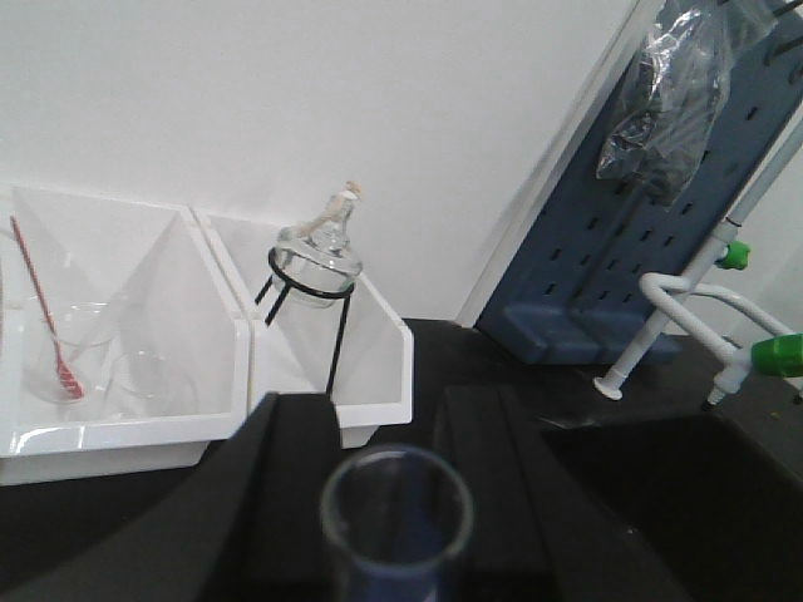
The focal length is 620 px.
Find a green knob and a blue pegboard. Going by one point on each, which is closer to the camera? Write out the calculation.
Green knob: pixel (776, 356), depth ≈ 61.9 cm
Blue pegboard: pixel (567, 304), depth ≈ 96.4 cm
Comparison: 61.9 < 96.4
Answer: green knob
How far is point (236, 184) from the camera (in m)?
0.598
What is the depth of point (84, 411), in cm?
46.6
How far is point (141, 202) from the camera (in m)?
0.560
